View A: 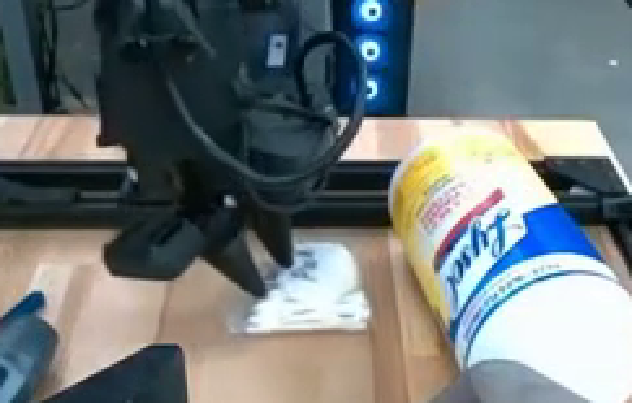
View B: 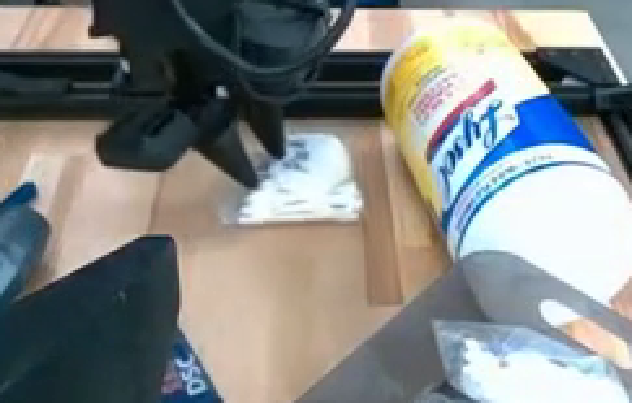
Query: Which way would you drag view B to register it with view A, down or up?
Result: Down
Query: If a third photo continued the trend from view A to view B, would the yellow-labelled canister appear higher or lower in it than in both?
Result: Higher
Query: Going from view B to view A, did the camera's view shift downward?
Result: No
